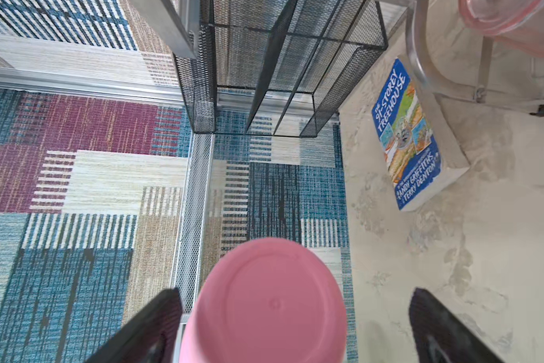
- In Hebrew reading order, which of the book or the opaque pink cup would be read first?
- The book
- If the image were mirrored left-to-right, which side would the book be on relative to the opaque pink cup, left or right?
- Left
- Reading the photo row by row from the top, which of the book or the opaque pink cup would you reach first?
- The book
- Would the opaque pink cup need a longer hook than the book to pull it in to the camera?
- No
